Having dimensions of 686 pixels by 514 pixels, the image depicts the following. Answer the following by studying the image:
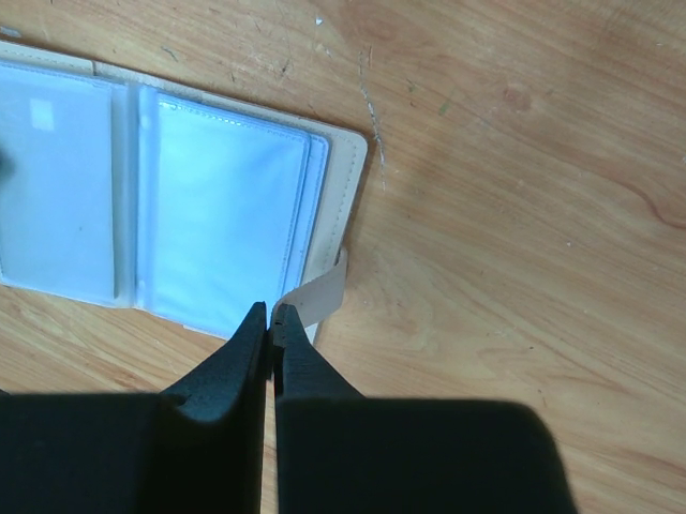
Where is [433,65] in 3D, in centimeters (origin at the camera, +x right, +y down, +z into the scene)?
(2.7, -5.7, 14.1)

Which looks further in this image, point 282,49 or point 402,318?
point 402,318

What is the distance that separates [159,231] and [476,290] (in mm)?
124

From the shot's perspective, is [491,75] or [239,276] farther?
[239,276]

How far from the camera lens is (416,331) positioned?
18.6cm

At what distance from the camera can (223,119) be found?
0.155 meters

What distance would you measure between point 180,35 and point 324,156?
62 millimetres

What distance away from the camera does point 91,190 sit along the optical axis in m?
0.168

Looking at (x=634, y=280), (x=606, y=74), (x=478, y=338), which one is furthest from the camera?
(x=478, y=338)

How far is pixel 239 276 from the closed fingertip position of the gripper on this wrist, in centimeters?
4.2

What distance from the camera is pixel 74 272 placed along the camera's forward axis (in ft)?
0.611

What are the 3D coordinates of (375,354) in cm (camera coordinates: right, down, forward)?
(1.3, 4.1, 19.5)

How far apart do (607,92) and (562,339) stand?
8.7cm

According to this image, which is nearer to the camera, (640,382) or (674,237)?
(674,237)

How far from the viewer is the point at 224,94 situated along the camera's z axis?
0.506 ft

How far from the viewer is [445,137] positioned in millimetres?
150

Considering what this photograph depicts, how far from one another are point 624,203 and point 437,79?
0.070 meters

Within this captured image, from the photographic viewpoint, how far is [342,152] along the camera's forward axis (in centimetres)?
15.7

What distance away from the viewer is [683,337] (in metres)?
0.169

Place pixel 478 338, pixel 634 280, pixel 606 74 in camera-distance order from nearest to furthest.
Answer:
pixel 606 74, pixel 634 280, pixel 478 338

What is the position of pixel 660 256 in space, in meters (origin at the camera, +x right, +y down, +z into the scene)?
(0.101, 0.000, 0.157)

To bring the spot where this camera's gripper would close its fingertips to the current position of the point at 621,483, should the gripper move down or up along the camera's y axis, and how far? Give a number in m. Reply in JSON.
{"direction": "down", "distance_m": 0.076}

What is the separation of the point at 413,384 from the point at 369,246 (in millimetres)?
67

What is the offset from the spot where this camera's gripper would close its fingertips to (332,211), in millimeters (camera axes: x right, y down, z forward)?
(18, -35, 19)

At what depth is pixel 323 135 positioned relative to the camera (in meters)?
0.154

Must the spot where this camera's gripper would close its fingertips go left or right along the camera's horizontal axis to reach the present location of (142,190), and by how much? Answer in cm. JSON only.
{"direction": "left", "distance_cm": 5.6}

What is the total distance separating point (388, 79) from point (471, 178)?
4.1 centimetres
